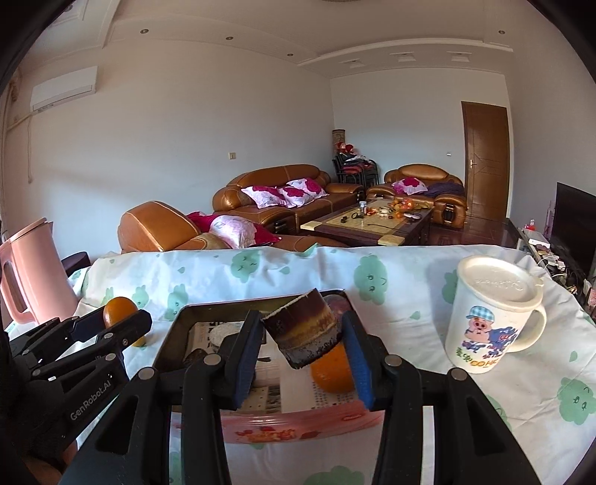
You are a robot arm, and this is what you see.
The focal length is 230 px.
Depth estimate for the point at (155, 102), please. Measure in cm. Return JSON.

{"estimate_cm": 167.5}

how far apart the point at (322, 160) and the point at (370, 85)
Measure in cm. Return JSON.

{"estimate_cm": 188.4}

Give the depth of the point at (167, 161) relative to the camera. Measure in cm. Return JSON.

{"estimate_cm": 202.7}

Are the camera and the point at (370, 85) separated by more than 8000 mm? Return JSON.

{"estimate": false}

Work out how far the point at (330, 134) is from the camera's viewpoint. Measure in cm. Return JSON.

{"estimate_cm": 409.4}

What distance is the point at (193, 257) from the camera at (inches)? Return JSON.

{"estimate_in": 13.5}

